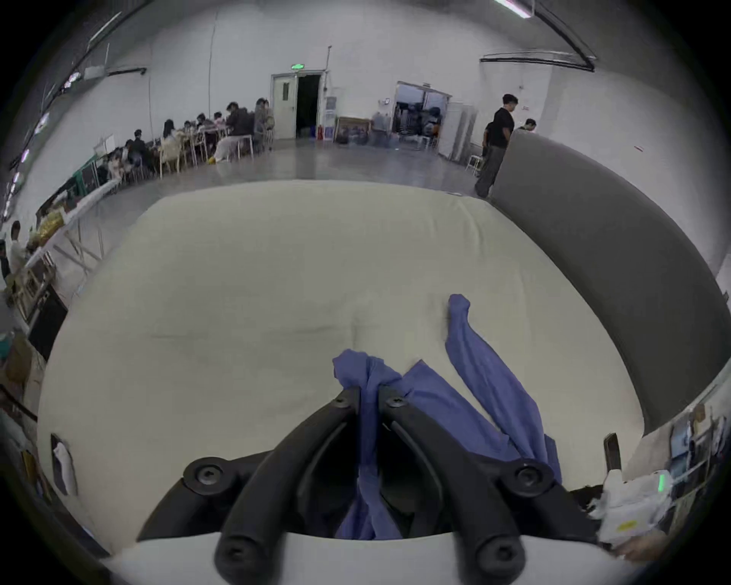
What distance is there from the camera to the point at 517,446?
0.581 ft

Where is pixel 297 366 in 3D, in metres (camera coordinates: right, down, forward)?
(-0.115, 0.123, 0.339)

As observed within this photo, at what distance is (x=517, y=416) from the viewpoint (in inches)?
10.89

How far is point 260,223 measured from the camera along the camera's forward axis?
638 millimetres

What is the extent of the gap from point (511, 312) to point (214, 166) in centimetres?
481.8

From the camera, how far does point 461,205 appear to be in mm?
974

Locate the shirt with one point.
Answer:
(369, 379)

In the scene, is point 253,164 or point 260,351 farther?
point 253,164

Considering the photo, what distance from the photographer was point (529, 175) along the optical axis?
2.549 ft

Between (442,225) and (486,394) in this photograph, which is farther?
(442,225)

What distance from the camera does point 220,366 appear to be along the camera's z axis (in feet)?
1.021

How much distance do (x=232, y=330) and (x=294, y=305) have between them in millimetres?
137

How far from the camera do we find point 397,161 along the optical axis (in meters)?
4.013

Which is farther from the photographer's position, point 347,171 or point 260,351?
point 347,171

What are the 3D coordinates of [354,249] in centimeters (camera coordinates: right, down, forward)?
(-3.1, -11.9, 58.1)

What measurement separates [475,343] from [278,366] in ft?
1.192

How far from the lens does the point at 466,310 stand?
1.448 feet

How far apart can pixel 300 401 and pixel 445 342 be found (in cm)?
28.9
